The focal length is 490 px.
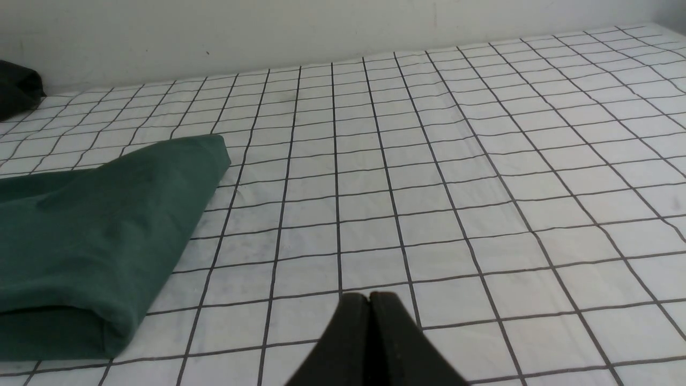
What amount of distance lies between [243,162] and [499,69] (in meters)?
0.35

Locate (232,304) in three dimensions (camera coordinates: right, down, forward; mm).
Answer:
(-83, 70, 334)

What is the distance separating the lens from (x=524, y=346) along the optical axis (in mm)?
279

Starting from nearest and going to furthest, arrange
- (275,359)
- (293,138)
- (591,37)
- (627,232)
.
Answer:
(275,359)
(627,232)
(293,138)
(591,37)

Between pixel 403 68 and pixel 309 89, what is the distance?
13.6 cm

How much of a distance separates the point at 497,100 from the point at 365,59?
246mm

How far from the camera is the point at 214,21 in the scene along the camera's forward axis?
0.71 m

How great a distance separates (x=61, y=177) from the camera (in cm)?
48.4

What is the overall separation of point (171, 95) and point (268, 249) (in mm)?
419

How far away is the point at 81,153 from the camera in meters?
0.57

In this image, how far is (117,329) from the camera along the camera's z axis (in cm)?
29.7

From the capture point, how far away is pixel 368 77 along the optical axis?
0.67 metres

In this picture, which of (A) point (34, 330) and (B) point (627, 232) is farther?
(B) point (627, 232)

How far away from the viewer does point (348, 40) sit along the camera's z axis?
28.86 inches

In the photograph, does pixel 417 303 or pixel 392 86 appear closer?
pixel 417 303

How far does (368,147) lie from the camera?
0.50m

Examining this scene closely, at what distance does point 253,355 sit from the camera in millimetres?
296

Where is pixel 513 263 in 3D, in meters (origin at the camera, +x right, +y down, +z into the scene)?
(0.110, 0.042, 0.335)

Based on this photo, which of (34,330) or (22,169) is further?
(22,169)

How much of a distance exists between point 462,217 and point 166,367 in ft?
0.77

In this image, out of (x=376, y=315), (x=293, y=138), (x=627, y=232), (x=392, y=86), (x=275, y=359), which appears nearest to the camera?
(x=376, y=315)

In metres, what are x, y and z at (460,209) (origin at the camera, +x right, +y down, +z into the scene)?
(0.087, 0.006, 0.393)

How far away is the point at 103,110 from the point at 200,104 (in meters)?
0.14
